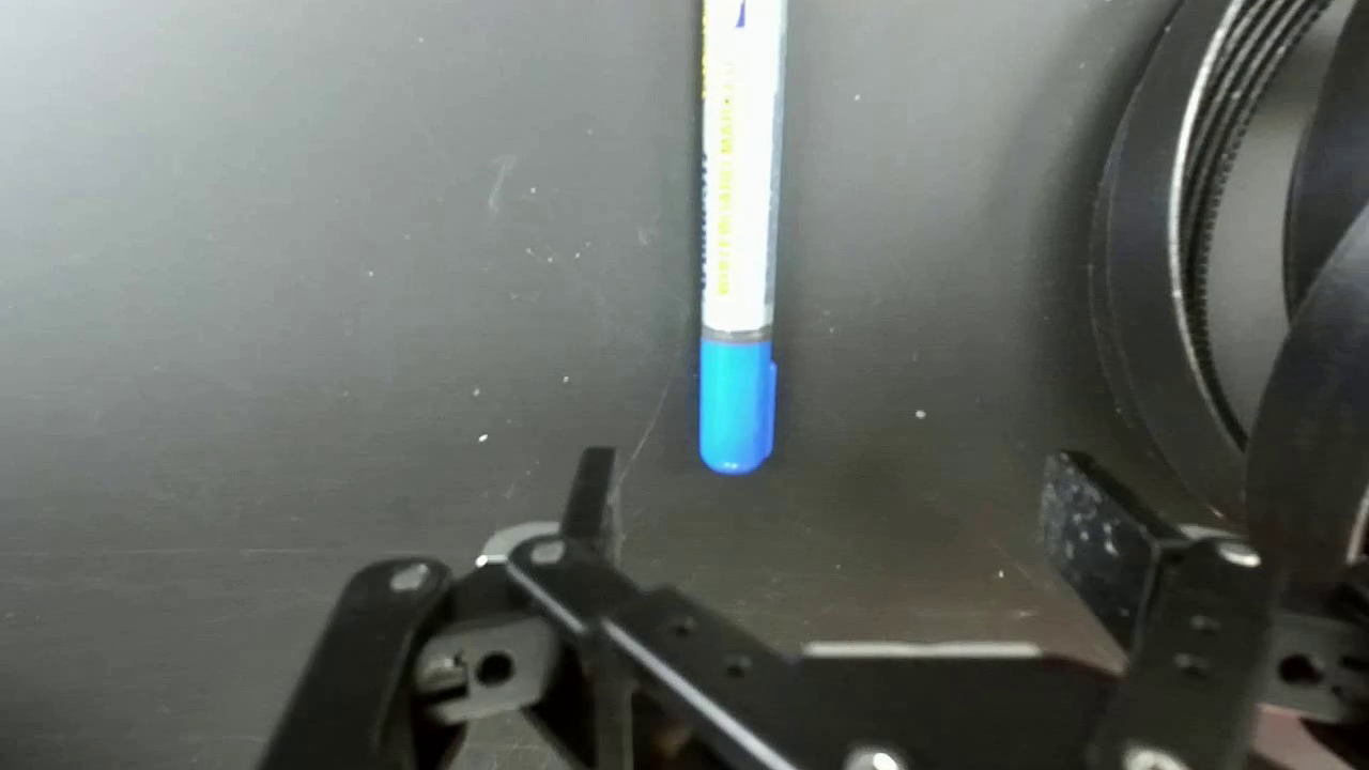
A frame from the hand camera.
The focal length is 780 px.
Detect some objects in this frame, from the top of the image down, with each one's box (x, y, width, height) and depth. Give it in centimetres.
blue whiteboard marker: [699, 0, 88, 475], 17.4 cm
black timing belt: [1092, 0, 236, 519], 16.5 cm

